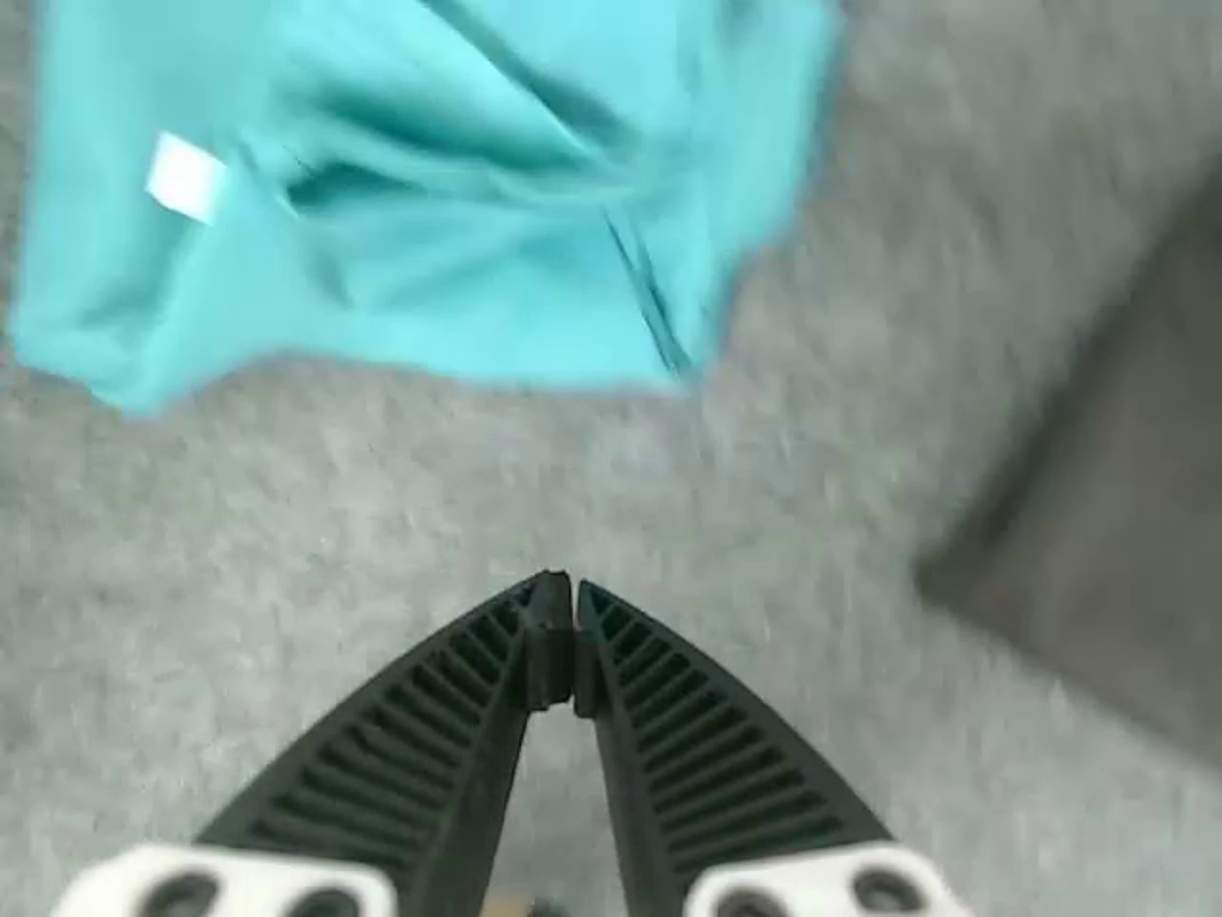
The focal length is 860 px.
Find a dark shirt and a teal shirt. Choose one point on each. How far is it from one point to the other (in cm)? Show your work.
Dark shirt: at (1108, 553), depth ≈ 22.9 cm
Teal shirt: at (421, 191), depth ≈ 19.5 cm
Gap in the image plane ≈ 19.4 cm
Depth gap = 22.9 - 19.5 = 3.4 cm
Total distance = √(gap in the image plane² + depth gap²) = √(19.4² + 3.4²) = 19.7 cm
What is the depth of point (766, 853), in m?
0.08
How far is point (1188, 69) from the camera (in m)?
0.22
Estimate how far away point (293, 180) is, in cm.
19.0
